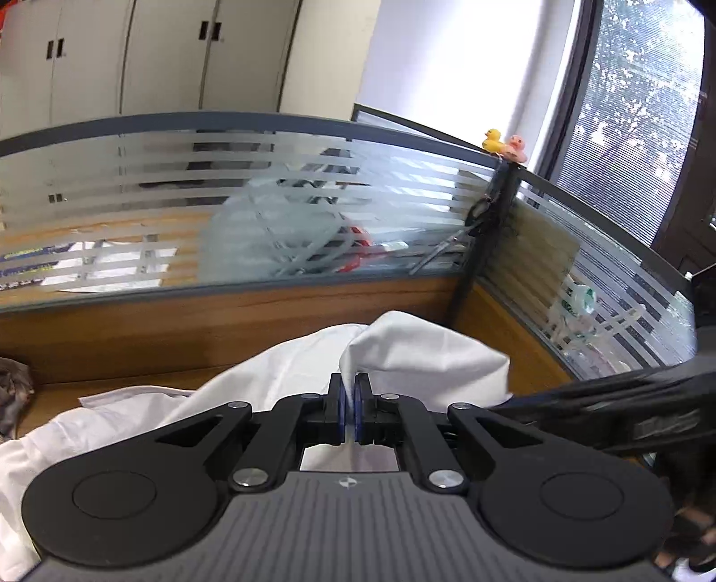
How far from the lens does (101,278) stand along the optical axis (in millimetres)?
311

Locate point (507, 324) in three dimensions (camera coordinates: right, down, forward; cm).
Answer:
(25.7, 4.7, 51.7)

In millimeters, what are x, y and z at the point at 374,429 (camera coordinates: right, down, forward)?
(6, 40, 95)

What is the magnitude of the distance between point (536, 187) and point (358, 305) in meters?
0.334

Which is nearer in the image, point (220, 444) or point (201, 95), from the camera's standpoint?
point (220, 444)

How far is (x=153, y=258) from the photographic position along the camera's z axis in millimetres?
334

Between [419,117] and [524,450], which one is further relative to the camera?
[419,117]

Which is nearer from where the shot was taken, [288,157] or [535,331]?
[288,157]

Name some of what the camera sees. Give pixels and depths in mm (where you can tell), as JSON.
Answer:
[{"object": "striped glass partition", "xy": [223, 201]}, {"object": "white garment", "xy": [425, 349]}, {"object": "wooden desk", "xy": [134, 358], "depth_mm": 380}]

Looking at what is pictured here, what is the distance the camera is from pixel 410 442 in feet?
0.247

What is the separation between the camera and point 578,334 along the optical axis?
408mm

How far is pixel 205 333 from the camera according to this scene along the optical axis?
41.5 centimetres

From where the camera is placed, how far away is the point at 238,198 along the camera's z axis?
0.342m

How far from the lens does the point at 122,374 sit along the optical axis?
0.384 m

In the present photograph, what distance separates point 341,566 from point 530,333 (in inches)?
20.74

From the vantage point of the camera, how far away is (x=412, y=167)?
0.405 meters

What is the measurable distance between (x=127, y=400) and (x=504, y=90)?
5.333ft

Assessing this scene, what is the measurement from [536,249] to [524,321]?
11.9cm
